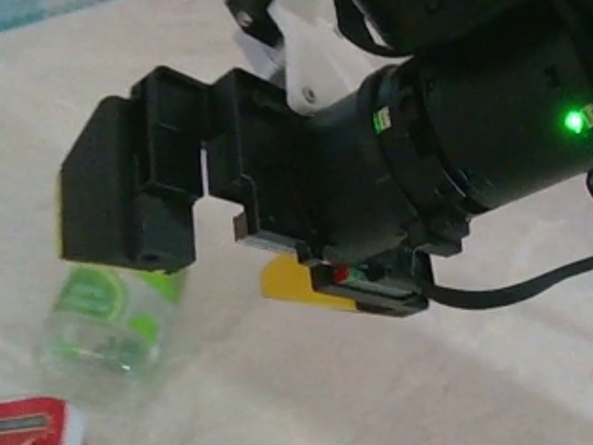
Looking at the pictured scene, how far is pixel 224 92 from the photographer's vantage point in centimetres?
25.5

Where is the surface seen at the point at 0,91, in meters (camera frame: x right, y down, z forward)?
(-0.222, -0.098, 0.590)

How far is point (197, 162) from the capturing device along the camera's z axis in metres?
0.251

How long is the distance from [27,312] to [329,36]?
0.270 meters

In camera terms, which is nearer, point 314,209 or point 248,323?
point 314,209

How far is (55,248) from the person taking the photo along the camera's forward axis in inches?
19.45

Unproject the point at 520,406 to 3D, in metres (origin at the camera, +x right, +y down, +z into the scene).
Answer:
(0.148, 0.121, 0.467)

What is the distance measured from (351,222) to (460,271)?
1.028 feet

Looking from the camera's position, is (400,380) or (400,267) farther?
(400,380)

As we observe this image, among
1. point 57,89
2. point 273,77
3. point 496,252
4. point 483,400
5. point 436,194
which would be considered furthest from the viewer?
point 57,89

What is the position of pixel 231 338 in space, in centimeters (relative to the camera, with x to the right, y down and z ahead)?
(-4.0, 7.4, 46.8)

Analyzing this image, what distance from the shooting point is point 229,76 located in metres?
0.254

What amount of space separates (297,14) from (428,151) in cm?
9.3

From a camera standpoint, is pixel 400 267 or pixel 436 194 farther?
pixel 400 267

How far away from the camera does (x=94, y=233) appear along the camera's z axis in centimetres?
25.0

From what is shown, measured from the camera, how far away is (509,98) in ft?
0.666

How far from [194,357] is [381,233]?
24.1 cm

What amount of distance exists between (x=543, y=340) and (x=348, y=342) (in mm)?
145

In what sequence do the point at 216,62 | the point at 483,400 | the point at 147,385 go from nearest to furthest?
the point at 147,385 → the point at 483,400 → the point at 216,62

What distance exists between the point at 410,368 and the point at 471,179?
27.5cm

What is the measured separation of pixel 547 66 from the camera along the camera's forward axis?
0.638 feet

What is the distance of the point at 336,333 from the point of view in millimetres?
483

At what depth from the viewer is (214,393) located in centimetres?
43.9
